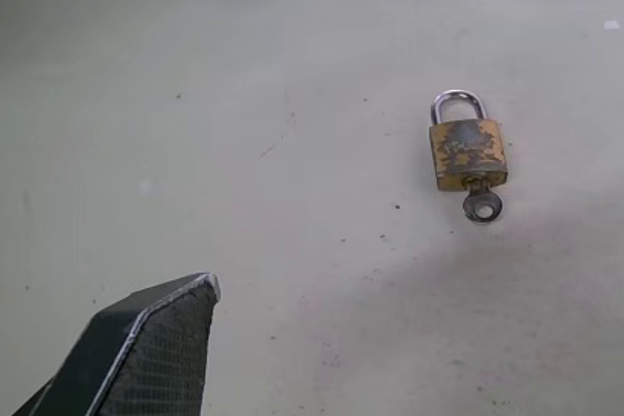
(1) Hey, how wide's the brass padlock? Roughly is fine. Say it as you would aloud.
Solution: two centimetres
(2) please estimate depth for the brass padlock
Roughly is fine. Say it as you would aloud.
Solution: twenty centimetres
